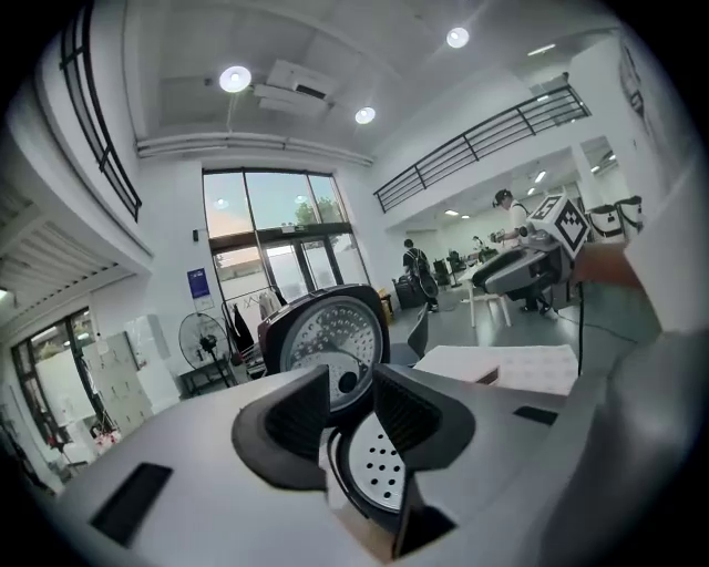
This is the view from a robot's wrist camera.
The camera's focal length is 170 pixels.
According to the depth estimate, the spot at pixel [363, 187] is 17 feet from the camera.
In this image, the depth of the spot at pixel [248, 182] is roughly 10 feet.
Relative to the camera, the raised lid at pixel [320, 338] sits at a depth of 1 foot.
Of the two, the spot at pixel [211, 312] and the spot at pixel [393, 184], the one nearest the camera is the spot at pixel [211, 312].
